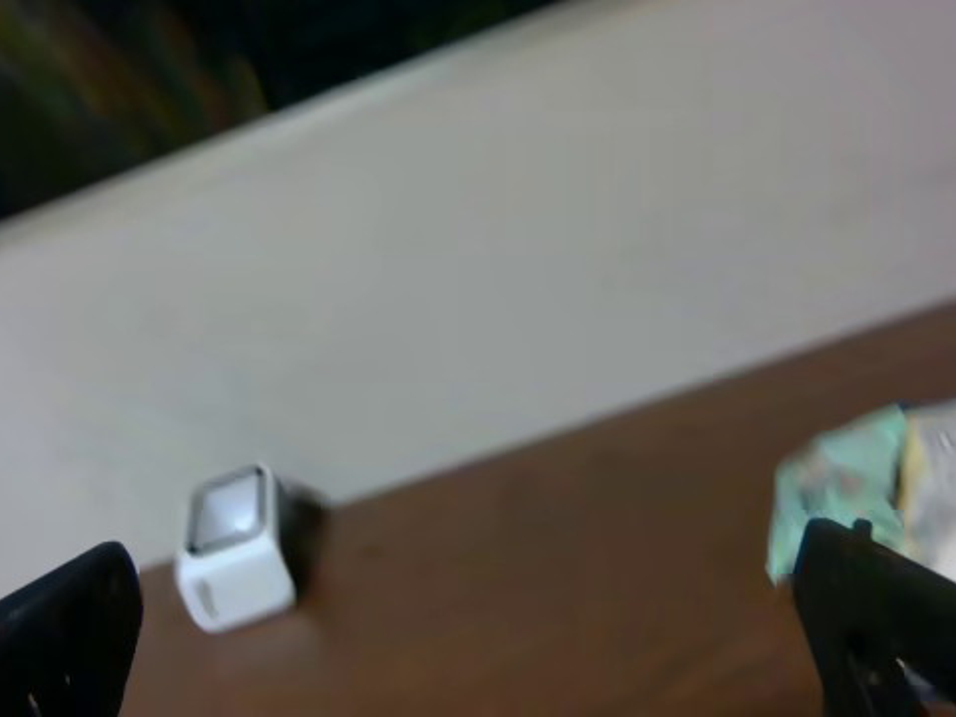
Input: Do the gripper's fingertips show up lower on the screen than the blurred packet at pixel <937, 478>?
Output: yes
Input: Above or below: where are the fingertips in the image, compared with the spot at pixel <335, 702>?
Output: above
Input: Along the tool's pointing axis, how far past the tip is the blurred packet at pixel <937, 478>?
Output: 23.8 centimeters
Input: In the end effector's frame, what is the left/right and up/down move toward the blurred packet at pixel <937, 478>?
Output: right: 27.9 centimeters / down: 14.8 centimeters
